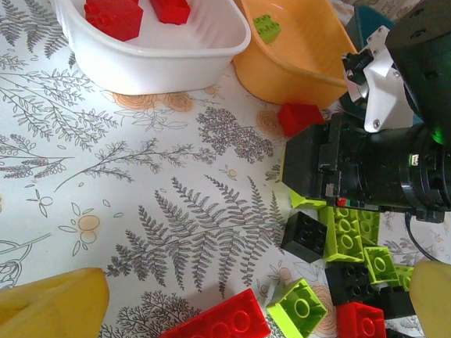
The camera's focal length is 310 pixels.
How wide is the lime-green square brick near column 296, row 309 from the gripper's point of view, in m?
0.037 meters
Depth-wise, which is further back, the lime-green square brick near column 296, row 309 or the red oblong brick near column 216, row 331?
the lime-green square brick
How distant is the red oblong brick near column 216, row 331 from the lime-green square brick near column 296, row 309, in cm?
6.9 centimeters
